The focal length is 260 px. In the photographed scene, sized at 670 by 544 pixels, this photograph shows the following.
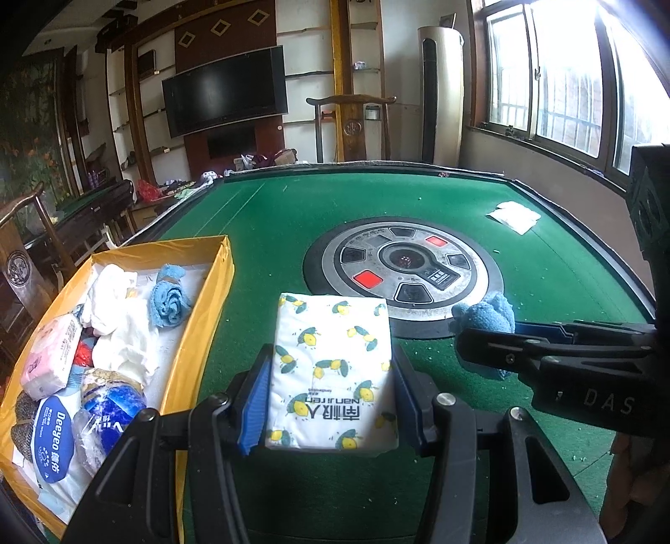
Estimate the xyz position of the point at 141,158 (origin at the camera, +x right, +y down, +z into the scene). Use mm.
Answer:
(-2032, -1339, 1965)

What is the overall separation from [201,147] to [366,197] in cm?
241.4

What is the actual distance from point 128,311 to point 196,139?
2.603 metres

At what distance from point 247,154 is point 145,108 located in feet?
4.475

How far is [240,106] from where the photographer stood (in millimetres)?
1771

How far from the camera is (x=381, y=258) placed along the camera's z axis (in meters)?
0.284

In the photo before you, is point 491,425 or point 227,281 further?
point 227,281

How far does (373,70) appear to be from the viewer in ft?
5.172

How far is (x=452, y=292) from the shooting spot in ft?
0.764

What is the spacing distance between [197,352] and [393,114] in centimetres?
237.7

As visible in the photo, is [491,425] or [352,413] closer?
[491,425]

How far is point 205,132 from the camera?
1.960 m

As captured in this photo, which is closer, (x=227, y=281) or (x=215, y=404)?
(x=215, y=404)

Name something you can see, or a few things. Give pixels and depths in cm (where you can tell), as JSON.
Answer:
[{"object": "green worktop", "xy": [544, 268], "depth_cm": 25.7}, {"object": "small white packet", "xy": [512, 214], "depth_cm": 38.0}, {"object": "rolled blue towel", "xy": [168, 299], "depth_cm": 19.6}, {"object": "yellow box", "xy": [200, 317], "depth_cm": 17.5}, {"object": "lemon-print tissue pack", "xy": [331, 369], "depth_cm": 10.2}, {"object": "pink pack", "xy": [52, 355]}]

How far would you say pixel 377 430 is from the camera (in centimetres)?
8.8

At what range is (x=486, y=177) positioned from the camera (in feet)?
1.840

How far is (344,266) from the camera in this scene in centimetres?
27.5

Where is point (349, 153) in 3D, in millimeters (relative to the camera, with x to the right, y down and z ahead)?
(91, -663, 1204)
